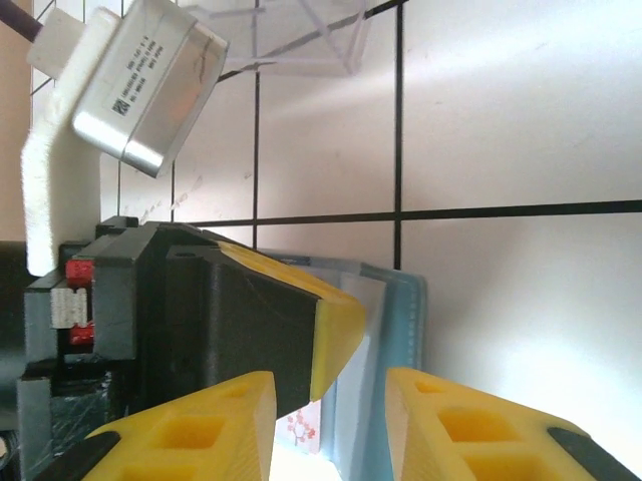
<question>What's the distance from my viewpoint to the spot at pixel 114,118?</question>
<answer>Roughly 3.8 inches from the viewpoint.</answer>
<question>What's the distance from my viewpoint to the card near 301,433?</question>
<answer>Roughly 8.0 inches from the viewpoint.</answer>
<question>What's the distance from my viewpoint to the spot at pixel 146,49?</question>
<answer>Roughly 3.8 inches from the viewpoint.</answer>
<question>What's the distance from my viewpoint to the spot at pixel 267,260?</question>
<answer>Roughly 6.1 inches from the viewpoint.</answer>
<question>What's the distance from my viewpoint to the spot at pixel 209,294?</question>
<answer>Roughly 4.5 inches from the viewpoint.</answer>
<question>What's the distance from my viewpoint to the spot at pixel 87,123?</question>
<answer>Roughly 3.7 inches from the viewpoint.</answer>
